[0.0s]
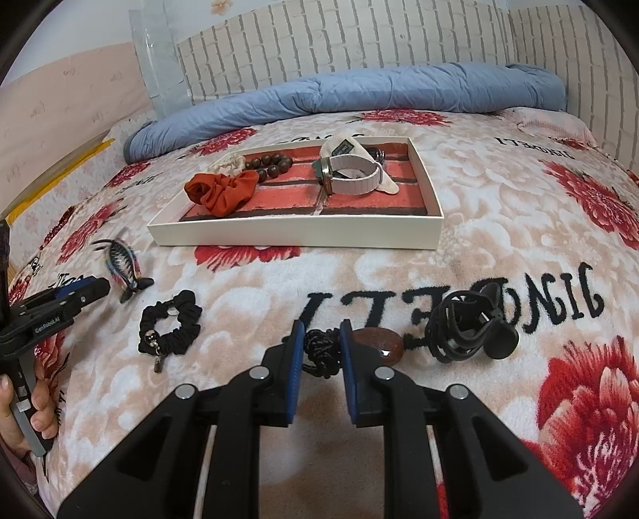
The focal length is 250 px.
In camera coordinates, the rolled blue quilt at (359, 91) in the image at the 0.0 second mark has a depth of 66 cm.
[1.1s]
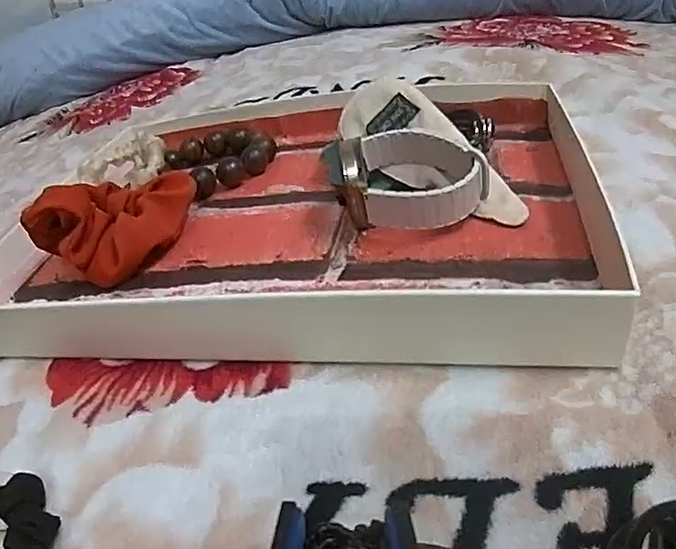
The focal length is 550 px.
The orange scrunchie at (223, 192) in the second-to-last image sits 28 cm from the camera.
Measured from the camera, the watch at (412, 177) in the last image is 29 cm away.
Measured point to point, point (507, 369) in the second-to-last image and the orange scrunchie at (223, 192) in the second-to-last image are 33 cm apart.
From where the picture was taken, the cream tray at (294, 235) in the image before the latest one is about 22 cm away.
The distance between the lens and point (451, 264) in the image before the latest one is 18 cm.
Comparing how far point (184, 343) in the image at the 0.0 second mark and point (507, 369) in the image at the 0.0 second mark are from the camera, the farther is point (184, 343) in the image at the 0.0 second mark.
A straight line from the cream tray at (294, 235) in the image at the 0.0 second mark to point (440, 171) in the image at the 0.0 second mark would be 23 cm long.
